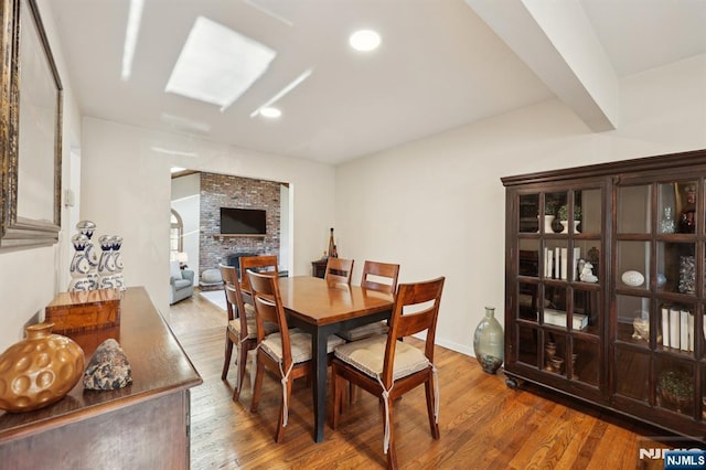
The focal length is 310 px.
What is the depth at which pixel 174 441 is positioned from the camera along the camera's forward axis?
0.76 meters

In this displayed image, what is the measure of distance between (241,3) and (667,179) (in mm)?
2513

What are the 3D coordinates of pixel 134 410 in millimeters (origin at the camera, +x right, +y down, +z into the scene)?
(-508, 408, 713)

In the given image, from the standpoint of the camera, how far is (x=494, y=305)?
290cm

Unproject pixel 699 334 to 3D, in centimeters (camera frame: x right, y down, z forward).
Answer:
(190, 55, 169)

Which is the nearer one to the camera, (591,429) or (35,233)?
(35,233)

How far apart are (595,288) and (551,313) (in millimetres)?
355

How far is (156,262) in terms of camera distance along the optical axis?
3324mm

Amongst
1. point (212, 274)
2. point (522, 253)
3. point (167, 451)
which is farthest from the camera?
point (212, 274)

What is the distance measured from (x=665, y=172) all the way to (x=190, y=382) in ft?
8.33

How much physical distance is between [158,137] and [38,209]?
258cm

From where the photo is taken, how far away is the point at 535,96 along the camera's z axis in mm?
2516

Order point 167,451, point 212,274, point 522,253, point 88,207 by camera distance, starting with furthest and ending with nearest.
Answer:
point 212,274, point 88,207, point 522,253, point 167,451

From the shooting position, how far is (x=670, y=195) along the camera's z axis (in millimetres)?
1817

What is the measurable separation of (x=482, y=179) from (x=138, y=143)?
3.54 meters

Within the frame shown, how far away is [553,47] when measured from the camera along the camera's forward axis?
1380 mm

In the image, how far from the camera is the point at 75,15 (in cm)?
161

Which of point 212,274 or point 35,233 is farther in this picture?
point 212,274

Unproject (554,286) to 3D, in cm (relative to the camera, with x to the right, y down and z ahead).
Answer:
(147, 38, 225)

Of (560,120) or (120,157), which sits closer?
(560,120)

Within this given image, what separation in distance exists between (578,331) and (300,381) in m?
2.10

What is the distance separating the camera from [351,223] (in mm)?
4582

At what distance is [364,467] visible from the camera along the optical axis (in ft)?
5.23
